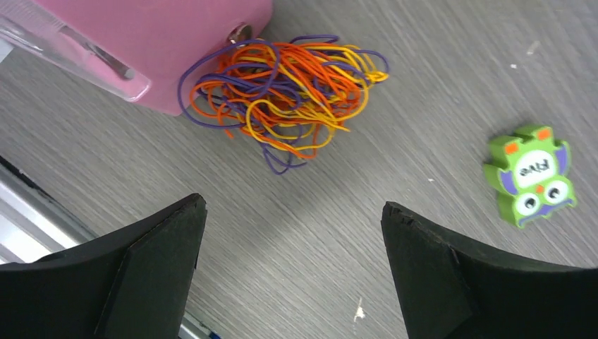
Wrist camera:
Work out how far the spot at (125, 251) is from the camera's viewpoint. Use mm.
Looks like 82 millimeters.
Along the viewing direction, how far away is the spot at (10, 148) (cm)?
I'd say 21.4 centimeters.
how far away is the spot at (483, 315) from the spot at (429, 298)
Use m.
Roughly 0.028 meters.
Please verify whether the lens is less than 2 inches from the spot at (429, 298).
No
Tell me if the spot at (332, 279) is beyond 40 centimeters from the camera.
No
